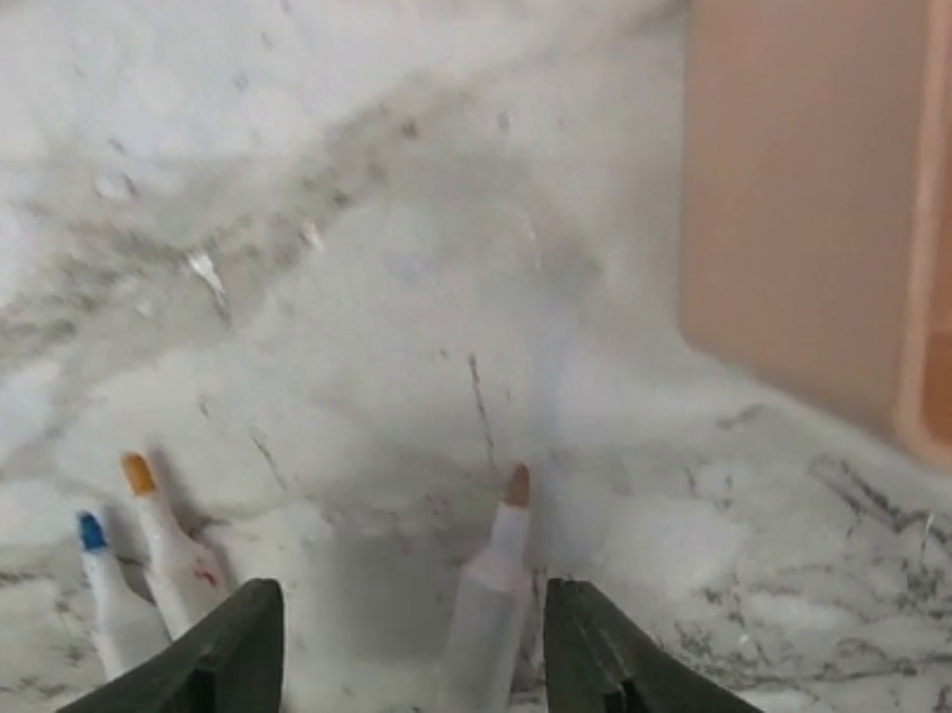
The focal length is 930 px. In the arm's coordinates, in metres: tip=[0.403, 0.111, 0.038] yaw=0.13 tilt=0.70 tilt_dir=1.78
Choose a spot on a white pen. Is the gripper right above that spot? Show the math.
White pen: at (492, 598)
Going straight down, the gripper lands at: (424, 565)
Gap right in the image ≈ 0.012 m
Gap up in the image ≈ -0.006 m
Image right, in the arm's axes = (cos(yaw), sin(yaw)) = (cos(0.13), sin(0.13)) = (0.992, 0.130)
Image up, in the arm's axes = (-sin(yaw), cos(yaw)) = (-0.130, 0.992)
Move = gap right × image right + gap up × image up = 0.012 × (0.992, 0.130) + (-0.006) × (-0.130, 0.992) = (0.013, -0.004) m
Target = tip + move = (0.403, 0.111) + (0.013, -0.004) = (0.416, 0.107) m
Distance to move = √(0.013² + (-0.004)²) = 0.014 m
Lined up (within 0.02 m)? 0.014 < 0.02, so yes
